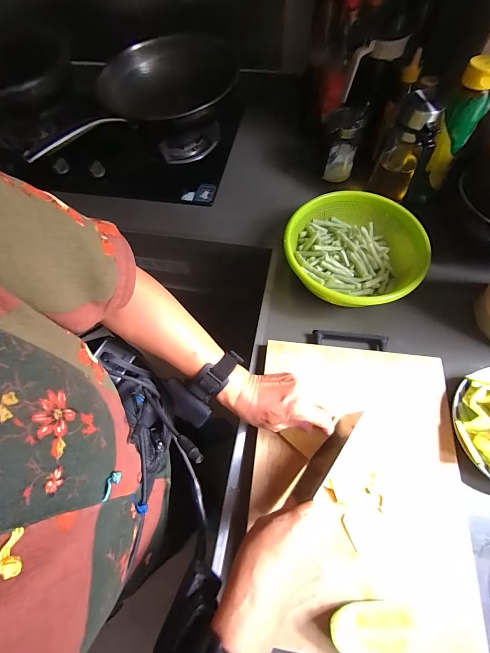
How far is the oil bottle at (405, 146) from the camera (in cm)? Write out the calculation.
Edges: (428, 90), (384, 196)
Actual span ≈ 21.7 cm
Span in the image = √((428 - 384)² + (196 - 90)²) = 115 px
Focal length ≈ 290 px
Distance from the camera = focal length · actual span / span in the image = 290 · 21.7 / 115 = 54.7 cm
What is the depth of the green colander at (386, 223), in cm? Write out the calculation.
Edges: (283, 248), (431, 248)
Actual span ≈ 27.6 cm
Span in the image = 431 - 283 = 148 px
Distance from the camera = focal length · actual span / span in the image = 290 · 27.6 / 148 = 54.1 cm
